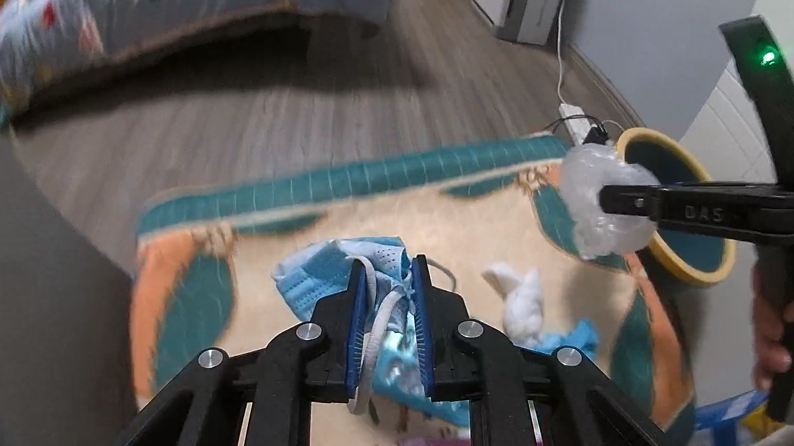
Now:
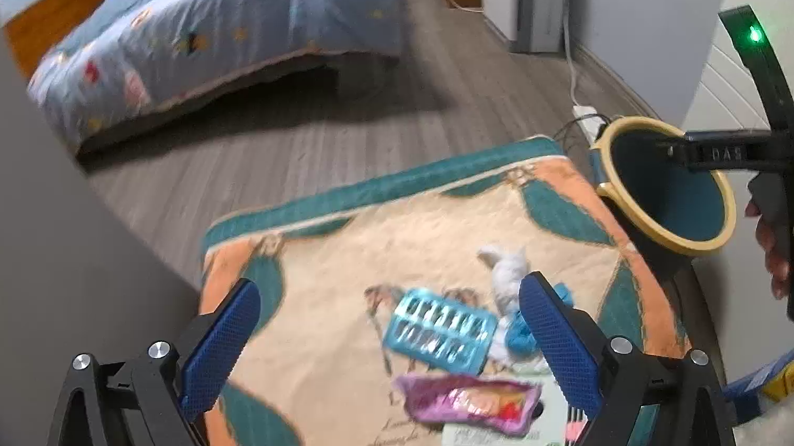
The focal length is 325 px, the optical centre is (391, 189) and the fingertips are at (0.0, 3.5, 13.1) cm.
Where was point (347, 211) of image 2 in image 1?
[318, 203]
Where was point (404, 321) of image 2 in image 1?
[396, 358]
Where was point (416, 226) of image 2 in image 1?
[408, 231]
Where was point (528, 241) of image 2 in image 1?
[540, 260]
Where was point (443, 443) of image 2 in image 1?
out of view
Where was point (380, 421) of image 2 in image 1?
out of view
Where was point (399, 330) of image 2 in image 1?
[388, 369]
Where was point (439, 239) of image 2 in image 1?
[436, 249]
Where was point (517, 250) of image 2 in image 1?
[531, 271]
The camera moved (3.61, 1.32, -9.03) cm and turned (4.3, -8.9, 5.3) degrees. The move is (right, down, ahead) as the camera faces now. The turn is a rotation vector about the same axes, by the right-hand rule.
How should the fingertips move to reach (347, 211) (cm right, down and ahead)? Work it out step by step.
Same point in image 1: (318, 203)
Lens distortion: small
With the camera's turn undone = (318, 203) rotated by (-4.3, 8.9, -5.3) degrees = (372, 231)
Disparity in x = 372 − 347 = 25 px
Pixels from centre = 372 − 391 = -19 px
Depth = (focal length × move right − pixels from centre × move ahead) / disparity = (325 × 3.61 − (-19) × (-9.03)) / 25 = (1173.25 − 171.57) / 25 = 1001.68 / 25 = 40.1 cm
Right of the camera = (x − centre x) × depth / focal length = (347 − 391) × 40.1 / 325 = -5.4 cm
Down from the camera = (y − centre y) × depth / focal length = (211 − 189) × 40.1 / 325 = 2.7 cm
Offset = (right, down, depth) − fingertips = (-5.4, 2.7, 40.1) − (0.0, 3.5, 13.1) = (-5.4, -0.8, 27.0) cm
If I closed now, would that point be between the fingertips? no
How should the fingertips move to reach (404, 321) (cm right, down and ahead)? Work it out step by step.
Same point in image 1: (396, 358)
Lens distortion: too large to triangulate
Estimated depth ≈ 29.8 cm
Right of the camera ≈ 1.3 cm
Down from the camera ≈ 12.8 cm
Offset = (right, down, depth) − fingertips = (1.3, 12.8, 29.8) − (0.0, 3.5, 13.1) = (1.3, 9.3, 16.7) cm
If I closed now, would that point be between the fingertips? no
